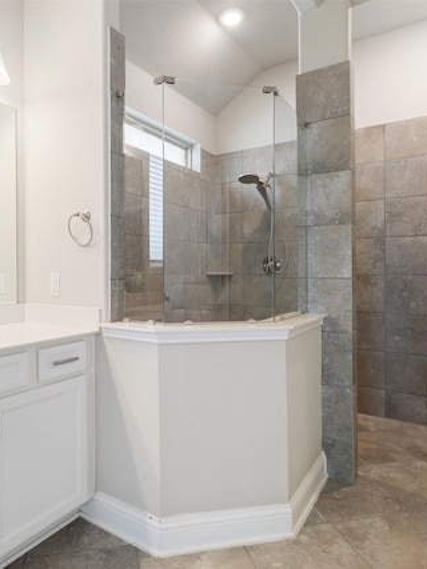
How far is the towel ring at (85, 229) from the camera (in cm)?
192.9
